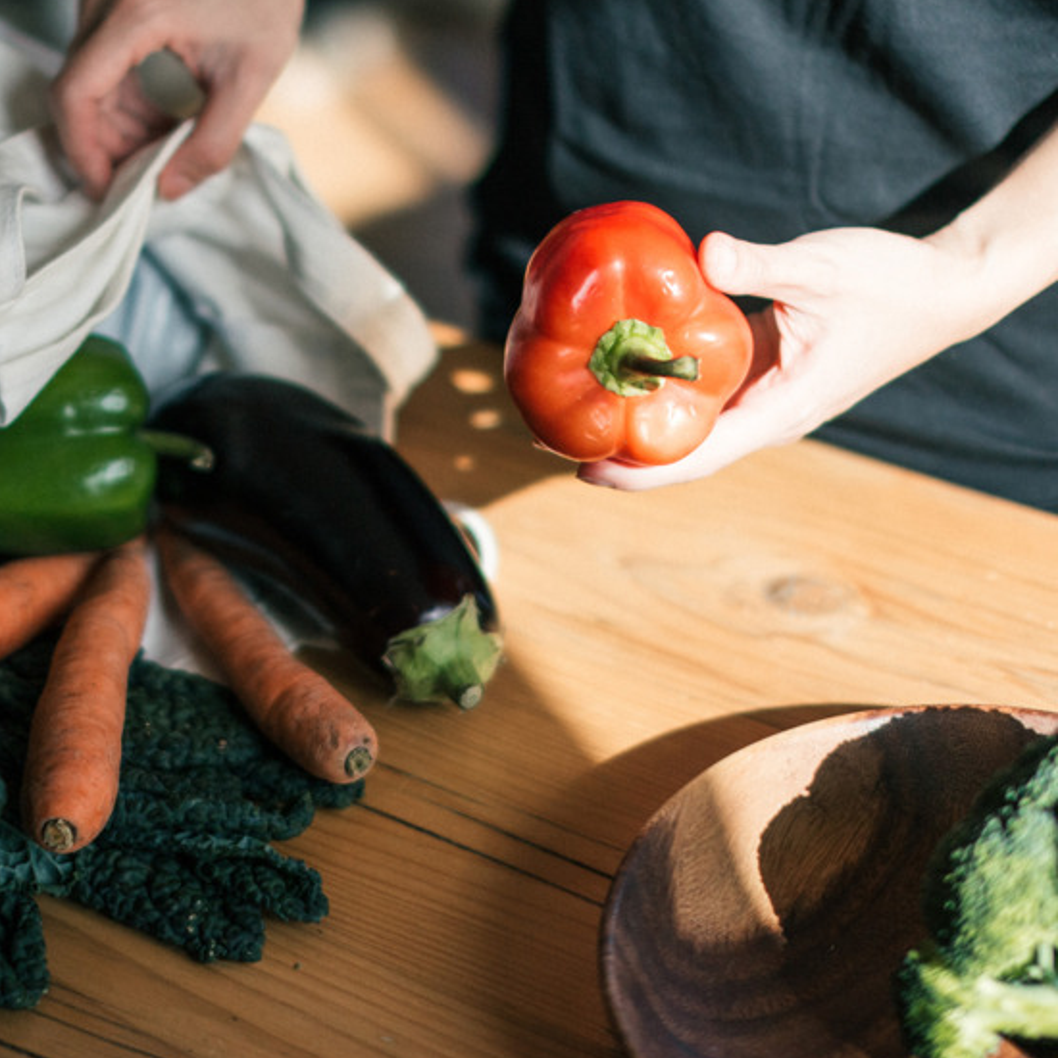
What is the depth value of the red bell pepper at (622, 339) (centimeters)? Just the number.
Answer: 76.0
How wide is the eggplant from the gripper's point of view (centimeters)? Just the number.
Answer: 7.2
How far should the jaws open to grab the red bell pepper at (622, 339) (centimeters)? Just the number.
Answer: 8.8
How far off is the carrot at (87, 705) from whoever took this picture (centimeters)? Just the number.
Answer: 77.1
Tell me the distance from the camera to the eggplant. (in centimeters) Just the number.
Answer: 84.8
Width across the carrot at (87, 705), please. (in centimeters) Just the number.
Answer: 3.0
